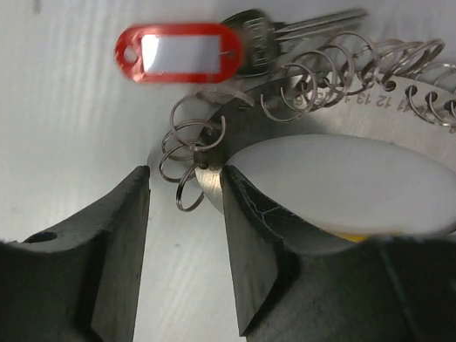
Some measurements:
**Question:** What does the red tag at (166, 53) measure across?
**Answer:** Looks like 0.9 in.

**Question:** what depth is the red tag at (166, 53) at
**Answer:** About 5.2 in.

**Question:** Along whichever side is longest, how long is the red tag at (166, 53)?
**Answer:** close to 1.9 in

